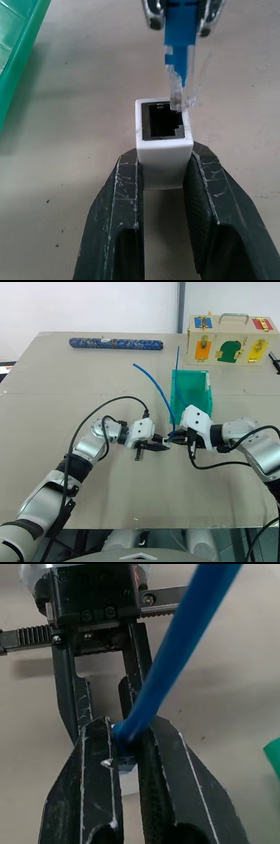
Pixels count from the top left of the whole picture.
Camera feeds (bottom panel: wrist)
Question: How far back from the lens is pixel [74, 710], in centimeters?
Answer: About 13.8 cm.

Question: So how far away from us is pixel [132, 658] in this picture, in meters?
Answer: About 0.147 m.

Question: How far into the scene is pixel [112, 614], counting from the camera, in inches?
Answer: About 5.2 in.

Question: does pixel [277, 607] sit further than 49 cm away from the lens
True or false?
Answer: False.

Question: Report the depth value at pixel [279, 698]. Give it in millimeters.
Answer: About 209 mm.

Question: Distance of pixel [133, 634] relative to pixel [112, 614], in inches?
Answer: About 0.6 in.

